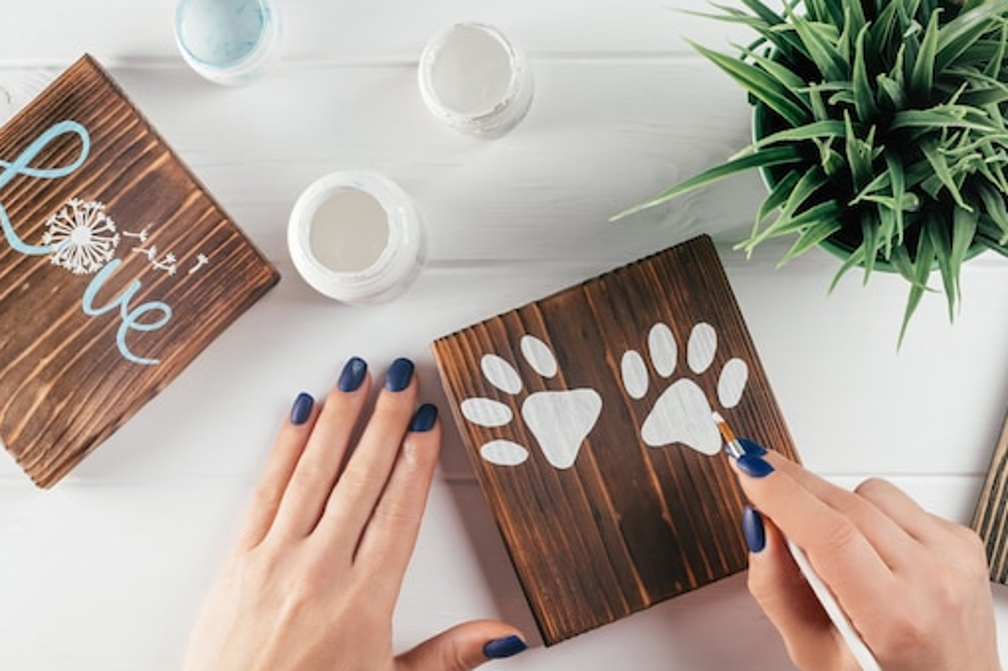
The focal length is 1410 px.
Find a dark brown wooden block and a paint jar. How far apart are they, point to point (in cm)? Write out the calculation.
Dark brown wooden block: at (612, 436), depth ≈ 58.9 cm
Paint jar: at (357, 238), depth ≈ 58.1 cm
Difference in the image plane ≈ 13.4 cm
Depth difference = 58.9 - 58.1 = 0.8 cm
Straight-line distance = sqrt(difference in the image plane^2 + depth difference^2) = sqrt(13.4^2 + 0.8^2) = 13.4 cm
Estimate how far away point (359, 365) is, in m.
0.599
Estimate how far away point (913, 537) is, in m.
0.553
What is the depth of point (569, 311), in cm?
59.0
